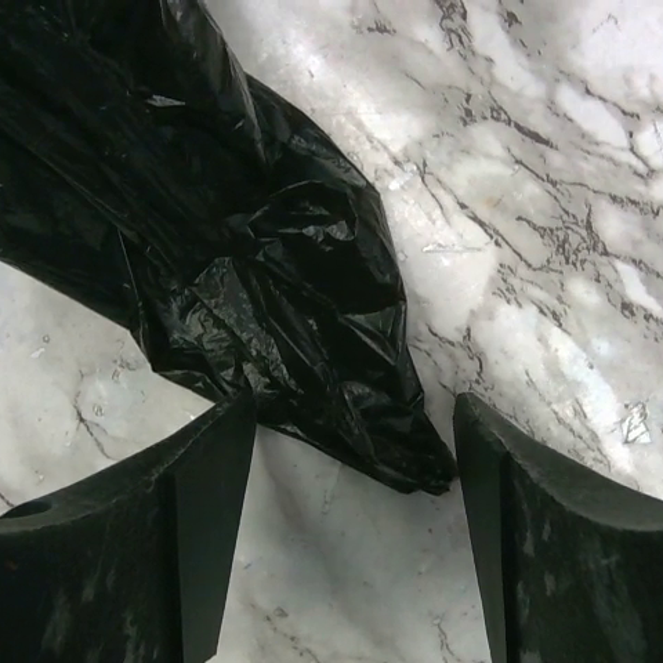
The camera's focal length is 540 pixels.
**Question:** The gripper needs to line up with the trash bag near 109,155; what side-to-side move does that take?
**Answer:** left by 1.9 in

**Question:** Looking down the gripper's axis, how far ahead of the tips is the trash bag near 109,155?
**Answer:** approximately 0.7 in

